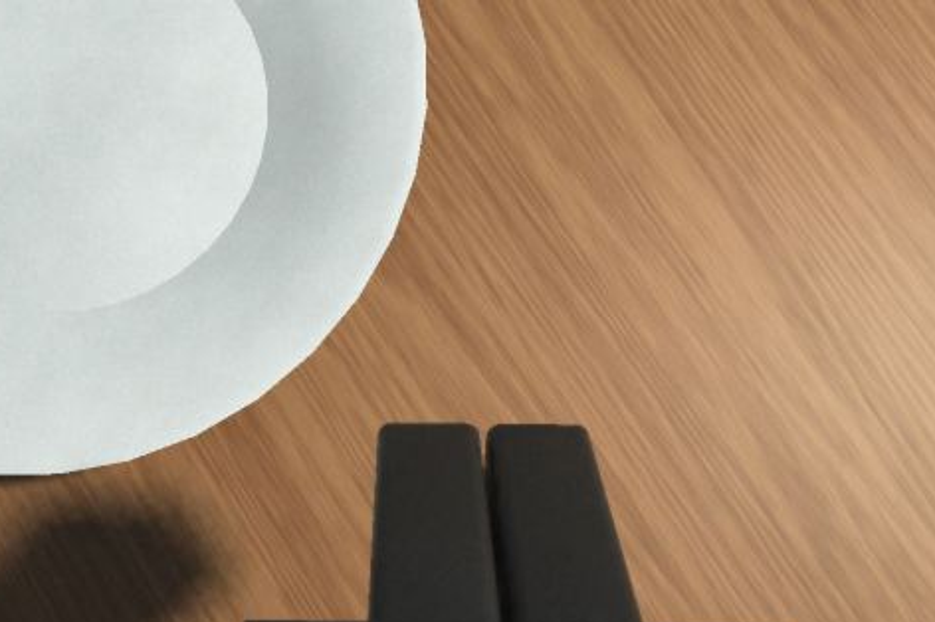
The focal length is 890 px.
To line up with the plate at (66, 210), the gripper must shift left.
The arm's lateral step to align the jaws with the point at (416, 351) is 0.7 cm to the left.
Measured along the approach axis, the fingertips are short of the point at (416, 351) by 7.6 cm.
In the pointing direction, the distance still to close between the jaws and the plate at (66, 210) is 9.3 cm.
